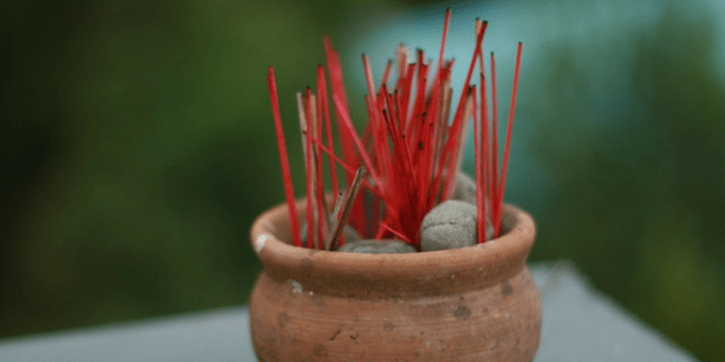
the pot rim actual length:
11.1cm
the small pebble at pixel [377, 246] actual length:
3.4cm
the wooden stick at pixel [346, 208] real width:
0.4cm
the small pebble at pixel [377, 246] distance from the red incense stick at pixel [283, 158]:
6.0cm
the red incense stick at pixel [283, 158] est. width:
0.3cm
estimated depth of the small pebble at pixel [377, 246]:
43.6cm
